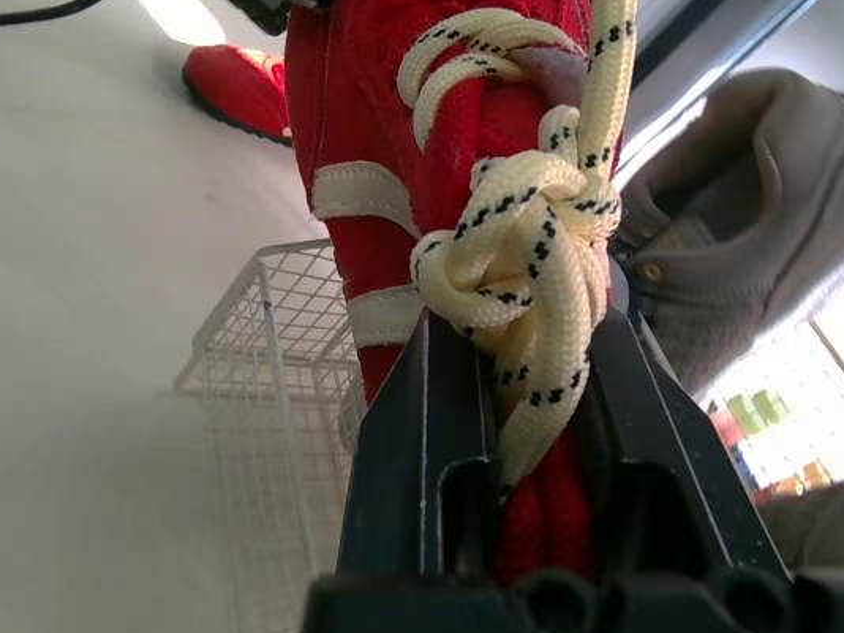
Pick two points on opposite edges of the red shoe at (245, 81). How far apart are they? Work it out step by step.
Real size ≈ 5.9 cm
Edges: (231, 125), (256, 50)
Size in the image = √((256 - 231)² + (125 - 50)²) = 79 px
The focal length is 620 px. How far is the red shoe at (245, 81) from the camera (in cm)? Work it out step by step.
Depth = focal length · real size / size in the image = 620 · 5.9 / 79 = 46.3 cm
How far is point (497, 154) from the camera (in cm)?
7.6
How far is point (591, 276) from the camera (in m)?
0.065
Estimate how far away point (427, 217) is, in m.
0.075
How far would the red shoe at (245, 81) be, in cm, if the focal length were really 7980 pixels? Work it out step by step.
Depth = focal length · real size / size in the image = 7980 · 5.9 / 79 = 596.0 cm
